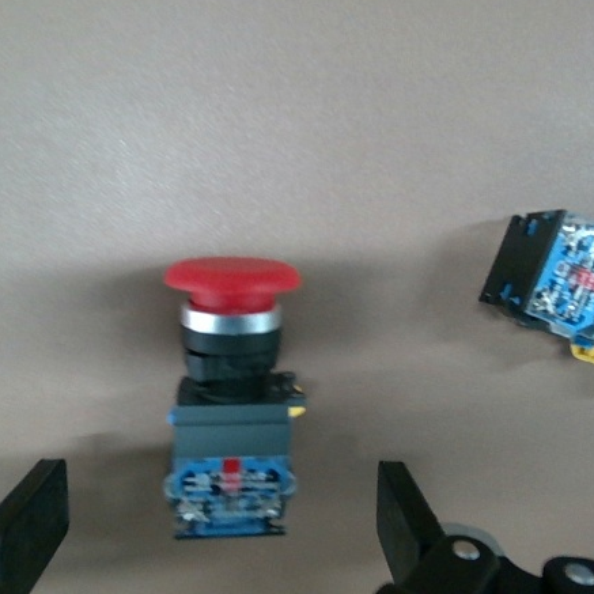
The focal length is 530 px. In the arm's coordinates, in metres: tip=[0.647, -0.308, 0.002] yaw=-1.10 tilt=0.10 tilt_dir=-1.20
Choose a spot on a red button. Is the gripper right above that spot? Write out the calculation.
Red button: at (223, 284)
Where the gripper would land: (223, 472)
Offset right in the picture: about 0.000 m
Offset up in the picture: about 0.062 m
Picture right, in the arm's axes = (cos(yaw), sin(yaw)) = (cos(-1.10), sin(-1.10)) = (0.454, -0.891)
Picture up, in the arm's axes = (-sin(yaw), cos(yaw)) = (0.891, 0.454)
Move = offset right * picture right + offset up * picture up = 0.000 * (0.454, -0.891) + 0.062 * (0.891, 0.454) = (0.055, 0.028) m
New position = tip + move = (0.647, -0.308) + (0.055, 0.028) = (0.702, -0.280) m
Length of the move = sqrt(0.055^2 + 0.028^2) = 0.062 m
Lined up (within 0.02 m)? 0.062 >= 0.02, so no
